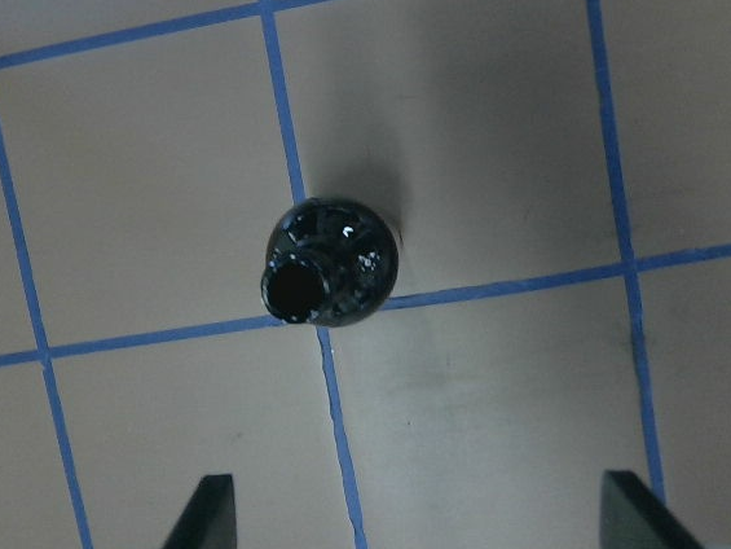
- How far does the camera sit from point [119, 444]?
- 50.7cm
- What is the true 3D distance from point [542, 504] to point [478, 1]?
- 39.2cm
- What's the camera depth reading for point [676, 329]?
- 45.5cm
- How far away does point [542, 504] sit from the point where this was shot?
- 48.0cm
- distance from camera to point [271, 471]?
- 49.8cm
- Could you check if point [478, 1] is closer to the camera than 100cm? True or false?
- True
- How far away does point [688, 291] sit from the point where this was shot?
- 45.1cm
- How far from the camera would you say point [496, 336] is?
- 46.8cm
